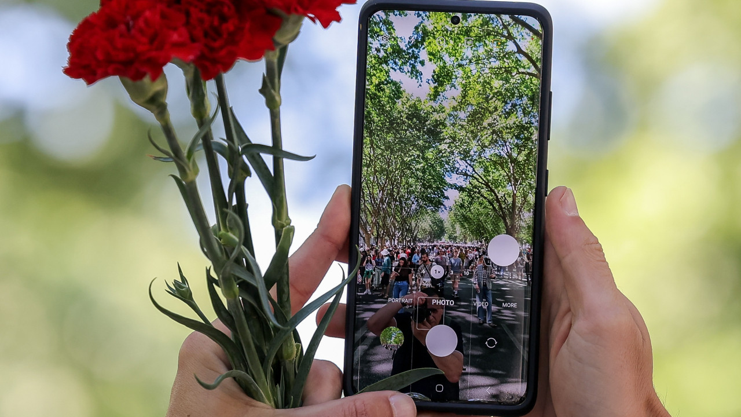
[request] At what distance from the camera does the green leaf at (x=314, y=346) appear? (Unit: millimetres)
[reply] About 275 mm.
